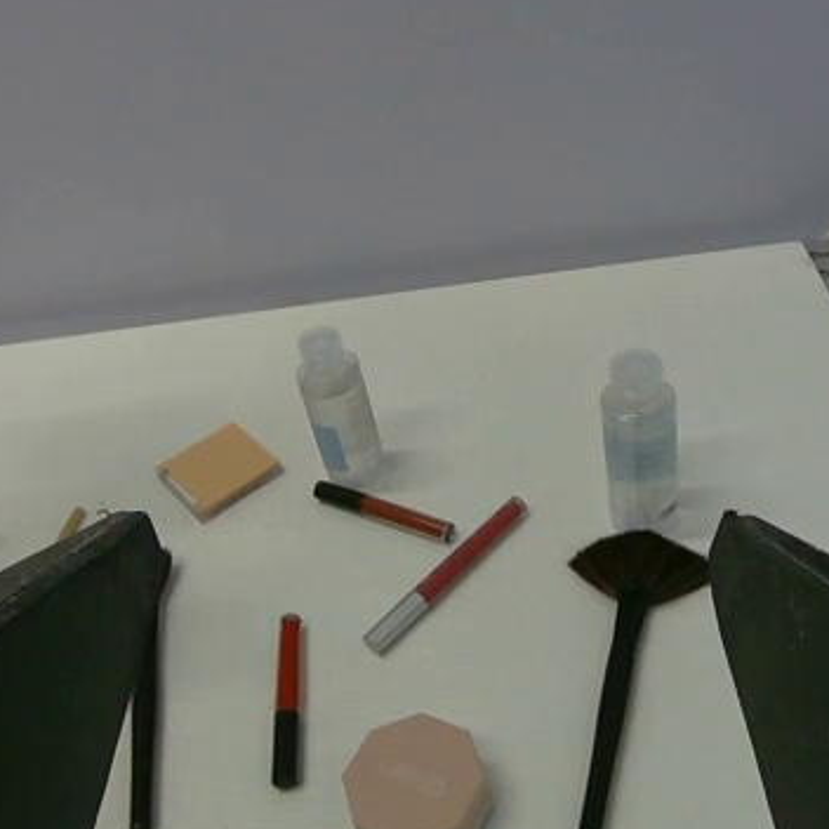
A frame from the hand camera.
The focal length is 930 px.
Would the thin black brush seen at (637, 568) remain out ahead of the end effector after it moves 280 millimetres forward? Yes or no? -> no
what's the side-to-side gap from the fingers to the pink round compact
Measure in millimetres. -> left by 5 millimetres
What's the remaining forward stroke to the pink round compact, in millimetres? -> around 64 millimetres
Do you need to move left to be aligned with the thin black brush seen at (637, 568)? Yes or no? -> no
